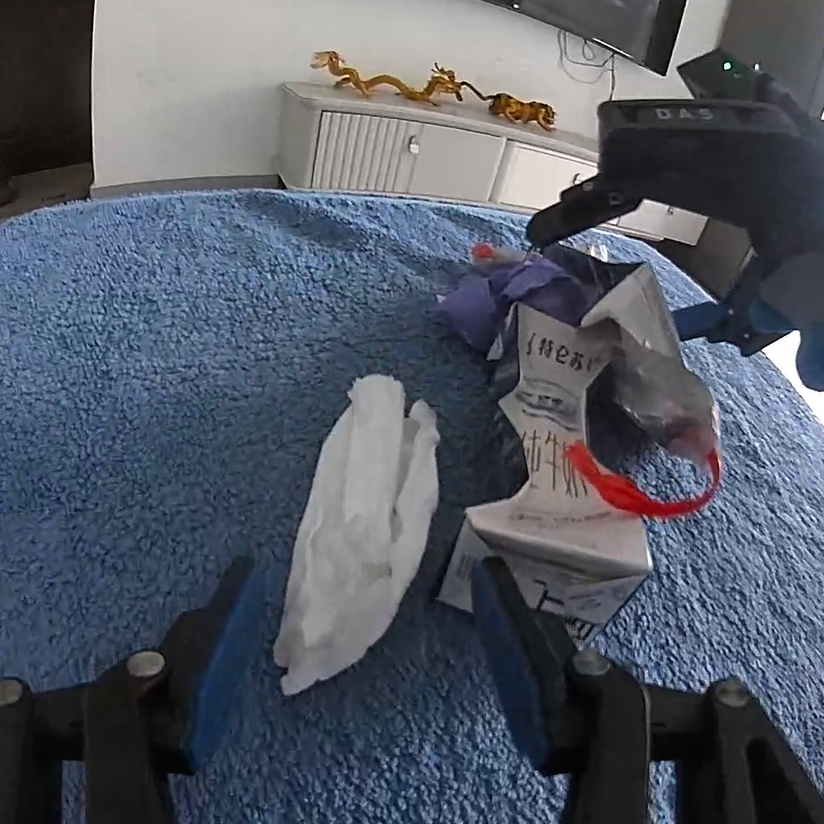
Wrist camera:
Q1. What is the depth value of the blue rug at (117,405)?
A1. It's roughly 170 millimetres from the lens.

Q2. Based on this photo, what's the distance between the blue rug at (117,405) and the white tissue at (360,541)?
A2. I'd say 108 millimetres.

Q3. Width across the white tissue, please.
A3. About 34 millimetres.

